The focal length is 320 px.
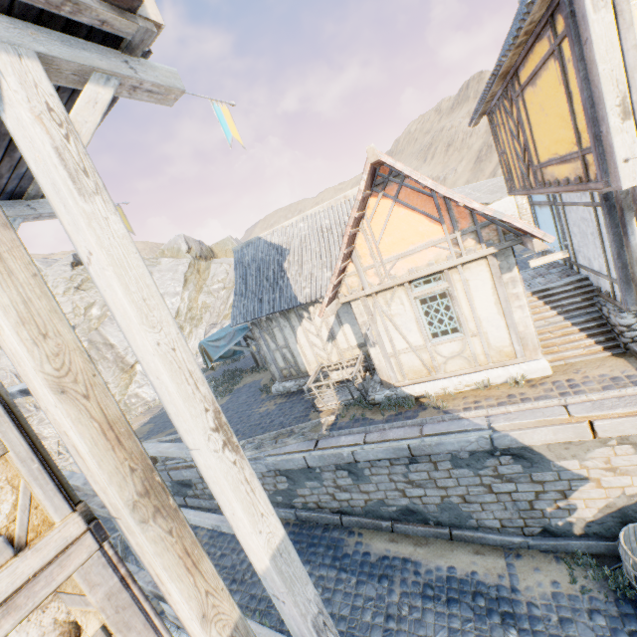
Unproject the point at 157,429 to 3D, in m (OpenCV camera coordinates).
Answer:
(-7.86, 5.43, 15.57)

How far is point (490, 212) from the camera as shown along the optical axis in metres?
6.23

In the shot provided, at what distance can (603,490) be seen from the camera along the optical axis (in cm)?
643

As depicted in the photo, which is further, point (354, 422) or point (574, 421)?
point (354, 422)

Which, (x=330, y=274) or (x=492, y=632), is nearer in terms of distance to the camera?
(x=492, y=632)

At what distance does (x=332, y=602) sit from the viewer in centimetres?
723

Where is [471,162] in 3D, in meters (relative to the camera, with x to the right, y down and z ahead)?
(35.56, -36.25, 74.12)

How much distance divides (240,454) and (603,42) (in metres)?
6.98

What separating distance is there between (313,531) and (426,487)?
3.62m

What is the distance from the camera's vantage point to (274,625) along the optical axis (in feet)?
23.2

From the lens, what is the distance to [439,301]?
8148 mm

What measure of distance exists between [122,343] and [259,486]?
34.0 m

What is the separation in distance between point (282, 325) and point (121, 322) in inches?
412

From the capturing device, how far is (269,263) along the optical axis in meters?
13.2

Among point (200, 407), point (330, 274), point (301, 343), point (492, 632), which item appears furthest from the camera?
point (301, 343)

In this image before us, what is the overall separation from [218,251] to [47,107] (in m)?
41.0

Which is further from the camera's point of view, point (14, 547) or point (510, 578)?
point (510, 578)

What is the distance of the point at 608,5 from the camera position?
4293 mm

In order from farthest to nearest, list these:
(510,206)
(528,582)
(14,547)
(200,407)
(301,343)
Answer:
(510,206) → (301,343) → (528,582) → (200,407) → (14,547)

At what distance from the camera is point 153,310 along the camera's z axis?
88.8 inches

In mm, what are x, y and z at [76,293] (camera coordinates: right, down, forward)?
(-25373, -2657, 33344)

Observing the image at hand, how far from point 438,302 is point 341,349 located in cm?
484

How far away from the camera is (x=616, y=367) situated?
7.07 meters
